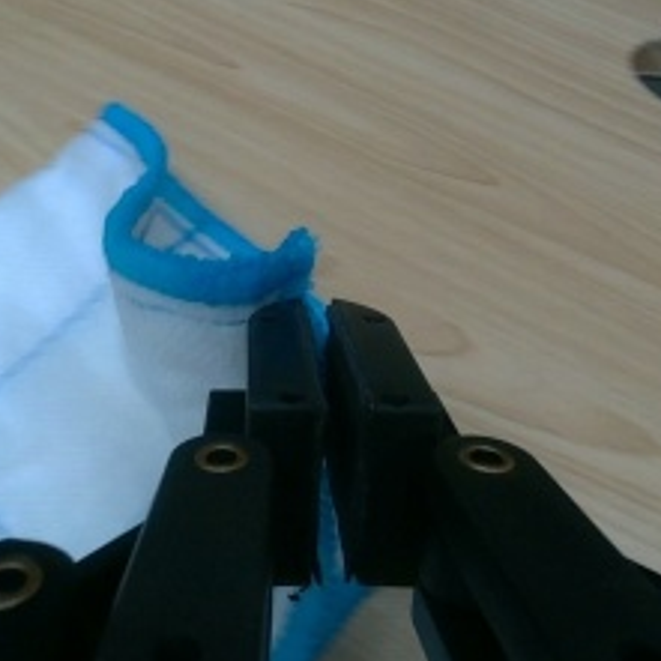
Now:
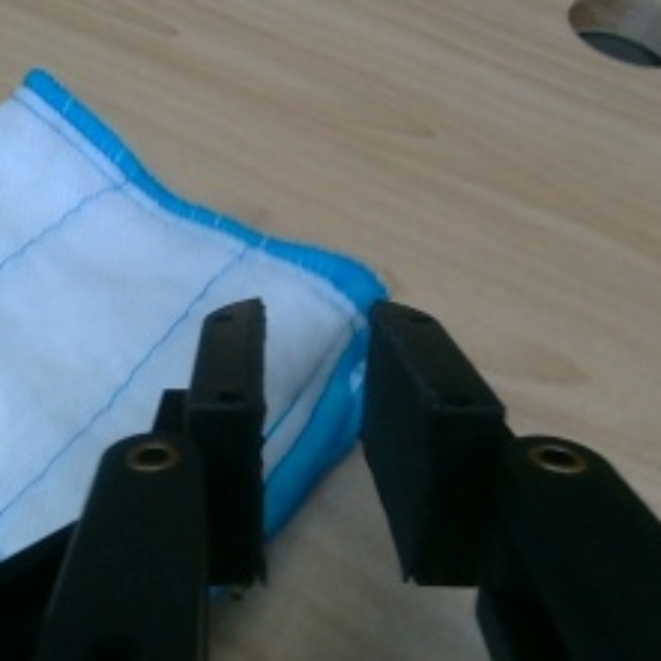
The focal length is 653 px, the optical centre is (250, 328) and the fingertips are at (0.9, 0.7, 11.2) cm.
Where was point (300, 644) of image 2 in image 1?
out of view
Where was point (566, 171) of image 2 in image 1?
[634, 227]
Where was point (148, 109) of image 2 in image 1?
[211, 146]
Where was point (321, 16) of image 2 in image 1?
[381, 54]
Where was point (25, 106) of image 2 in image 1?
[101, 141]
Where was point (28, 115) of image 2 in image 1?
[104, 151]
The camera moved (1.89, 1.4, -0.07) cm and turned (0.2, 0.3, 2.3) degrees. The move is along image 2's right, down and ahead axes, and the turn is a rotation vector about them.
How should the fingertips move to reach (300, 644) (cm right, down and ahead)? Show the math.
Match in image 1: out of view, so can't triangulate
Depth by eye ≈ 12.6 cm
Right of the camera = (x - centre x) × depth / focal length = (300 - 250) × 12.6 / 653 = 1.0 cm
Down from the camera = (y - centre y) × depth / focal length = (644 - 328) × 12.6 / 653 = 6.1 cm
From the fingertips = (right, down, depth) - fingertips = (1.0, 6.1, 12.6) - (0.9, 0.7, 11.2) = (0.1, 5.4, 1.4) cm
Would closing now pinch that exact spot? no
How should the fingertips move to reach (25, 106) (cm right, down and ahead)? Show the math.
Match in image 1: (101, 141)
Lens distortion: small
With the camera's turn undone = (101, 141) rotated by (-0.2, -0.3, -2.3) degrees = (90, 149)
Parallax in x = 90 - 25 = 65 px
Pixels from centre = 90 - 250 = -160 px
Depth = (focal length × move right - pixels from centre × move ahead) / parallax = (653 × 1.89 - (-160) × (-0.07)) / 65 = (1234.17 - 11.2) / 65 = 1222.97 / 65 = 18.8 cm
Right of the camera = (x - centre x) × depth / focal length = (25 - 250) × 18.8 / 653 = -6.5 cm
Down from the camera = (y - centre y) × depth / focal length = (106 - 328) × 18.8 / 653 = -6.4 cm
From the fingertips = (right, down, depth) - fingertips = (-6.5, -6.4, 18.8) - (0.9, 0.7, 11.2) = (-7.4, -7.1, 7.6) cm
Would closing now pinch that exact spot? no
